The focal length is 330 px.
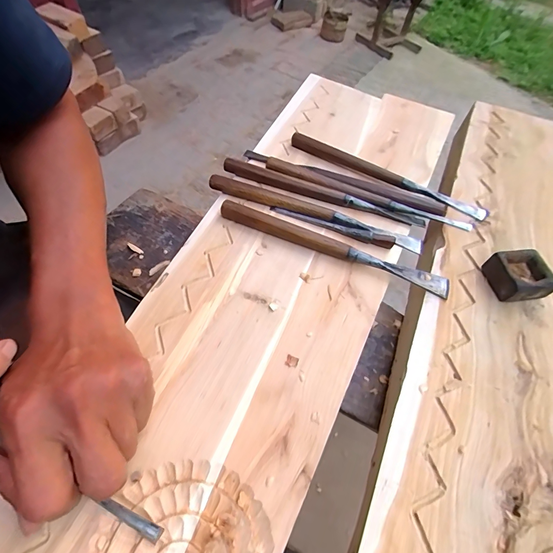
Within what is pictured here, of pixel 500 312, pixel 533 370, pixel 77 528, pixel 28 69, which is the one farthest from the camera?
pixel 500 312

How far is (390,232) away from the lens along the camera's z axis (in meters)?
0.379

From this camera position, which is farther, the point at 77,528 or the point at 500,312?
the point at 500,312

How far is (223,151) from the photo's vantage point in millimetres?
1355

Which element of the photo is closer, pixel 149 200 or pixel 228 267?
pixel 228 267

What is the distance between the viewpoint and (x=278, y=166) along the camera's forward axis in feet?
1.343

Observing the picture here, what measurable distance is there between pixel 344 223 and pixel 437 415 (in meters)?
0.210

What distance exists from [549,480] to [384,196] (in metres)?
0.302

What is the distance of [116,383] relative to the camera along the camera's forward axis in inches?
8.05

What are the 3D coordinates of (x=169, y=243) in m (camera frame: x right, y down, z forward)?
(-0.139, -0.043, 0.428)

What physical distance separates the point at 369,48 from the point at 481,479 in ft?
7.595

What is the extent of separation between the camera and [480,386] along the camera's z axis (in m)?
0.282

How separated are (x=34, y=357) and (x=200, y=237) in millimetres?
185

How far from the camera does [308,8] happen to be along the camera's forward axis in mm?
1968

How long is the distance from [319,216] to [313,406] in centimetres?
20.7

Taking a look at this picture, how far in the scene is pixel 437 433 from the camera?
26.0 cm

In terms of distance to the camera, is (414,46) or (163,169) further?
(414,46)

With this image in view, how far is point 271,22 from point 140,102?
3.931 ft

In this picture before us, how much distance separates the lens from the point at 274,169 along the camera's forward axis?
40.8cm

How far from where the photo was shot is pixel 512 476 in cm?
24.6

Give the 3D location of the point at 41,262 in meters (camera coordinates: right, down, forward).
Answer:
(-0.187, -0.011, 0.262)

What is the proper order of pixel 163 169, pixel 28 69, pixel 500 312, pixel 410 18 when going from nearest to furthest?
1. pixel 28 69
2. pixel 500 312
3. pixel 163 169
4. pixel 410 18

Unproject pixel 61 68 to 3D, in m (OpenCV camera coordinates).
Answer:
(-0.190, -0.183, 0.291)
